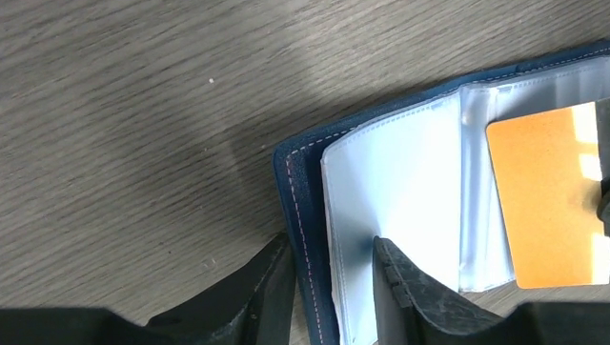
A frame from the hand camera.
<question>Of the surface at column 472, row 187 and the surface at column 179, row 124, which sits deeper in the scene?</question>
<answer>the surface at column 472, row 187</answer>
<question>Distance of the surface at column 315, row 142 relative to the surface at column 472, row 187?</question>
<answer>about 7.1 centimeters</answer>
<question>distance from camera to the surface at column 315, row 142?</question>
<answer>about 13.4 centimeters</answer>
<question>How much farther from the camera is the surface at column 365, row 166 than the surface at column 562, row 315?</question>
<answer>about 10.7 centimeters</answer>
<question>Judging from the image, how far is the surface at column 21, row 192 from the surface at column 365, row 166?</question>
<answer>about 10.1 centimeters</answer>
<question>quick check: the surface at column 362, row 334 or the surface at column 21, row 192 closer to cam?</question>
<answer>the surface at column 21, row 192</answer>
